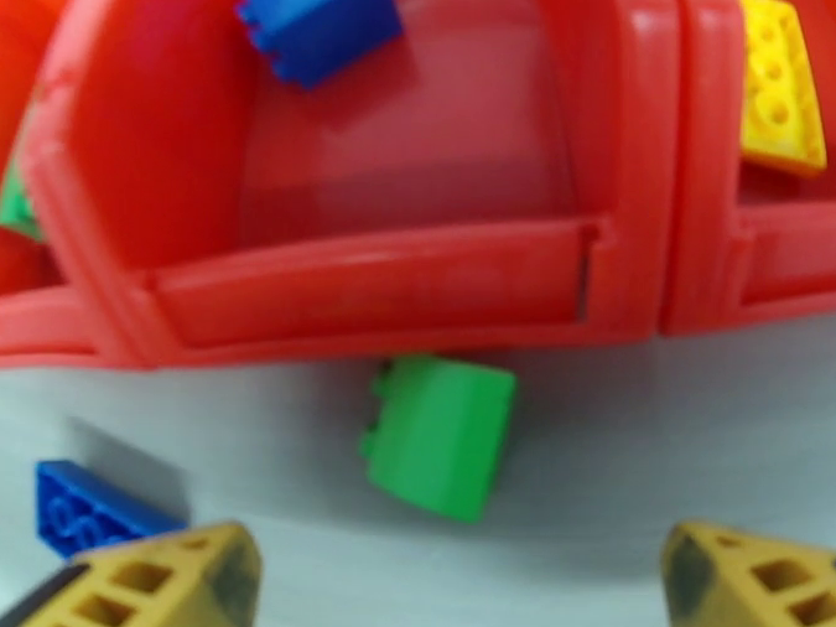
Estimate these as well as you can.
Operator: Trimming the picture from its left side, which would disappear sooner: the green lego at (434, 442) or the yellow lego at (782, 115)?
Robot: the green lego
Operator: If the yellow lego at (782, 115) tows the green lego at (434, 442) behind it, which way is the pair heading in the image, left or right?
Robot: right
